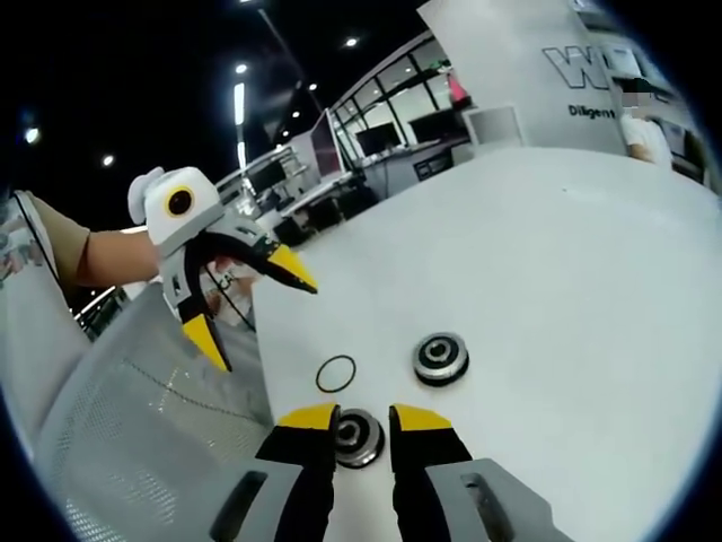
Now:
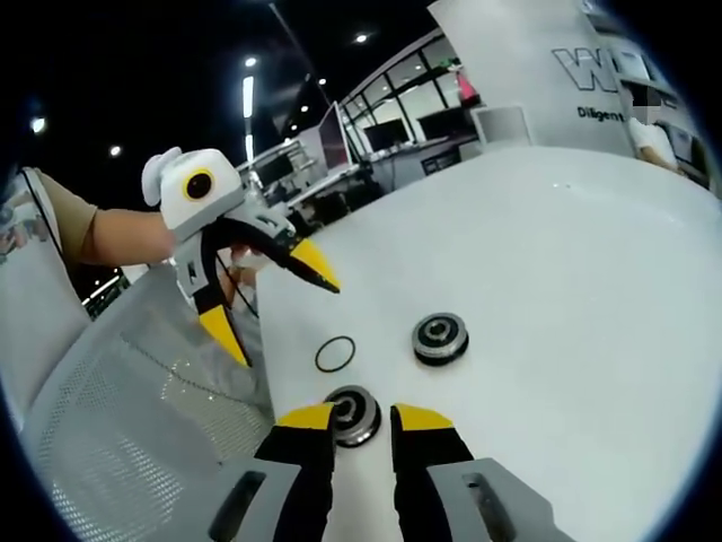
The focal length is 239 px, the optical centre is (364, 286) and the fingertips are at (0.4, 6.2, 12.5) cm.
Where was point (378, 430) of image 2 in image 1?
[382, 451]
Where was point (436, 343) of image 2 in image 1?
[436, 365]
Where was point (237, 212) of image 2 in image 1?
[217, 226]
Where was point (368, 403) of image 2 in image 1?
[371, 427]
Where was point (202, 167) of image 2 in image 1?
[182, 185]
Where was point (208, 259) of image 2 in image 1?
[191, 271]
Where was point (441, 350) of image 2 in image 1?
[442, 371]
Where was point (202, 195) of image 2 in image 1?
[183, 211]
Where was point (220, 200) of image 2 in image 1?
[201, 215]
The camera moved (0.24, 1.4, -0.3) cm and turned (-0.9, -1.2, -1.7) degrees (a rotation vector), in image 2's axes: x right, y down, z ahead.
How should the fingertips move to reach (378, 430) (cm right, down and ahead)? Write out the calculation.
Same point in image 1: (382, 451)
Lens distortion: too large to triangulate
Depth ≈ 14.0 cm
Right of the camera ≈ 1.0 cm
Down from the camera ≈ 9.7 cm
From the fingertips = (right, down, depth) - fingertips = (1.0, 9.7, 14.0) - (0.4, 6.2, 12.5) = (0.6, 3.5, 1.5) cm
Would closing now pinch that exact spot? no
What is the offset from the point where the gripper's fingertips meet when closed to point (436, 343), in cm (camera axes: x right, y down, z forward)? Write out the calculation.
Same point in image 1: (436, 365)
Lens distortion: too large to triangulate
Depth ≈ 16.1 cm
Right of the camera ≈ 5.1 cm
Down from the camera ≈ 4.1 cm
From the fingertips = (right, down, depth) - fingertips = (5.1, 4.1, 16.1) - (0.4, 6.2, 12.5) = (4.7, -2.1, 3.6) cm
Would closing now pinch that exact spot? no
